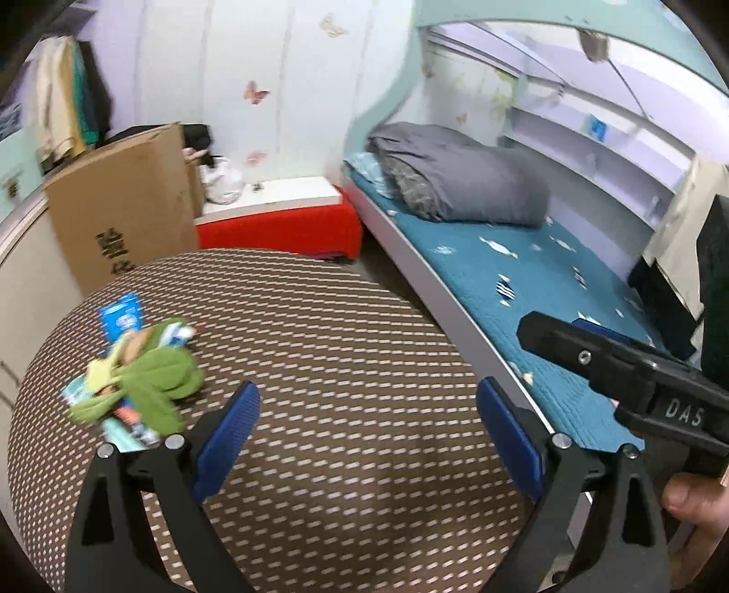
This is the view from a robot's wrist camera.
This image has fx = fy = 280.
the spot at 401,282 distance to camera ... 145.7 centimeters.
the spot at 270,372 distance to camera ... 22.9 centimeters.
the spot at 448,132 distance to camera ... 133.3 centimeters.
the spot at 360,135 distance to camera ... 132.7 centimeters.
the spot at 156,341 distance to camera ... 18.7 centimeters.
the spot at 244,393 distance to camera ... 9.6 centimeters.
